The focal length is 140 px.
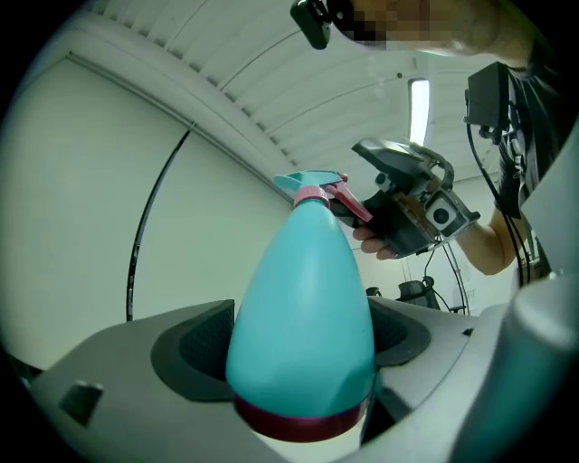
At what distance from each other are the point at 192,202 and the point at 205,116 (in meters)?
0.88

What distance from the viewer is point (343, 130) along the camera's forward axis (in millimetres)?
1480

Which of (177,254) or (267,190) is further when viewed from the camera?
(267,190)

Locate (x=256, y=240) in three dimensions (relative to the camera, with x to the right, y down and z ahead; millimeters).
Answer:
(-421, 109, 1504)

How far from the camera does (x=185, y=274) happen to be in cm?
80.8

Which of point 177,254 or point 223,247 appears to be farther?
point 223,247

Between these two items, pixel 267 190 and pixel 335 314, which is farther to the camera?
pixel 267 190

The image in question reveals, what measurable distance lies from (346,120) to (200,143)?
167.2 cm

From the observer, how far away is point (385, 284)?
1.82m

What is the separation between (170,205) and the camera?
2.621 ft

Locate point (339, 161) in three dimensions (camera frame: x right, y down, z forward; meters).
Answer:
(0.734, -1.125, 1.995)

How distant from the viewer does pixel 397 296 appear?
5.414 ft

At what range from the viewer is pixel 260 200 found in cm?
170.8

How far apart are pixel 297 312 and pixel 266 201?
1.85 m

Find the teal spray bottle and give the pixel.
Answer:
(303, 297)

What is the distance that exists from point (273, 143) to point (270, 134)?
5.92 inches

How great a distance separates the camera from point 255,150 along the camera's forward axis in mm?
1445

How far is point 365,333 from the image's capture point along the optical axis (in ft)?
0.20
